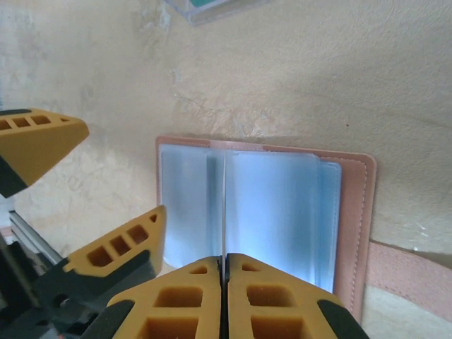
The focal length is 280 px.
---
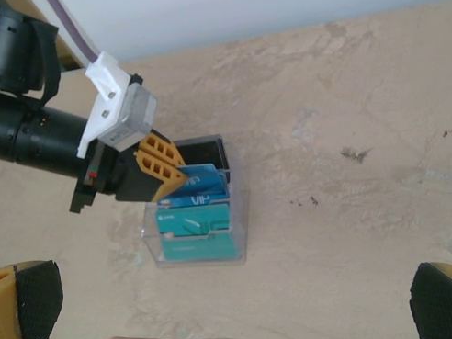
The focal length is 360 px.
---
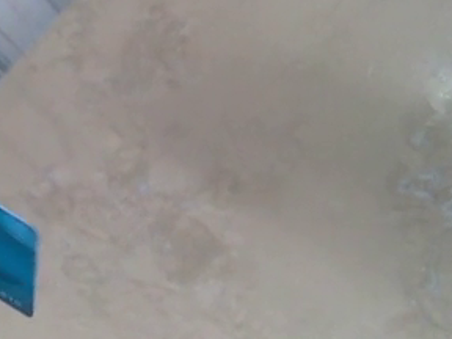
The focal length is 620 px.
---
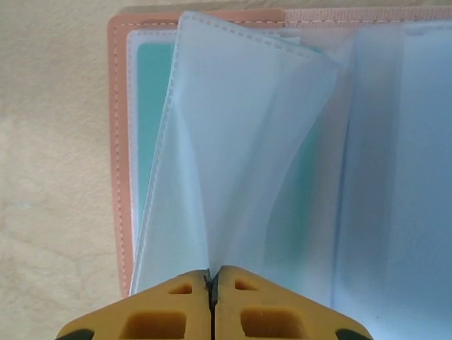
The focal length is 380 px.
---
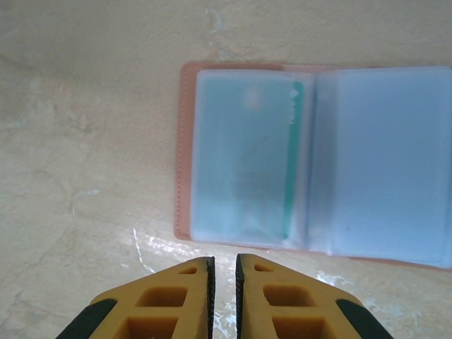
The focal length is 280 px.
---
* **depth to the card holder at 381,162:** 14.1 cm.
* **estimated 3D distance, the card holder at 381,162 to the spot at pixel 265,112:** 6.5 cm.
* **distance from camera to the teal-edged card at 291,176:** 15.1 cm.
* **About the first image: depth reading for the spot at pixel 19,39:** 43.5 cm.
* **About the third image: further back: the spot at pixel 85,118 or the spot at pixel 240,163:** The spot at pixel 85,118.
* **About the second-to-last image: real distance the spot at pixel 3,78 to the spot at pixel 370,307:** 15.7 cm.
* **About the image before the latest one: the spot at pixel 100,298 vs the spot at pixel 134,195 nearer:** The spot at pixel 134,195.
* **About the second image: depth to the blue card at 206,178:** 39.3 cm.
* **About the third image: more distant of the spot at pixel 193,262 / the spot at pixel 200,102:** The spot at pixel 200,102.
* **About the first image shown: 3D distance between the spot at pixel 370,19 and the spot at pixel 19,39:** 51.9 cm.
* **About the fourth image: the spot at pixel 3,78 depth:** 14.9 cm.
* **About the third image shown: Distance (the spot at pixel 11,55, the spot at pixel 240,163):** 46.2 cm.
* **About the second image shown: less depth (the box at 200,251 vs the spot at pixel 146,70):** The box at 200,251.
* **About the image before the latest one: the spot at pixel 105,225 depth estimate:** 14.7 cm.
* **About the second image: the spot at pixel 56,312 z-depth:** 9.8 cm.
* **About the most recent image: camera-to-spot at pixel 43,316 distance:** 19.8 cm.
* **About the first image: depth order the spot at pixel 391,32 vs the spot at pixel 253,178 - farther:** The spot at pixel 253,178.
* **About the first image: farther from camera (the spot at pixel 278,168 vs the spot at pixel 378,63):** The spot at pixel 278,168.
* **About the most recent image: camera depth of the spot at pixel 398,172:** 14.0 cm.
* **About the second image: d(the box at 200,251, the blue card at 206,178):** 7.9 cm.
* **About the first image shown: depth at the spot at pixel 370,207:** 12.5 cm.
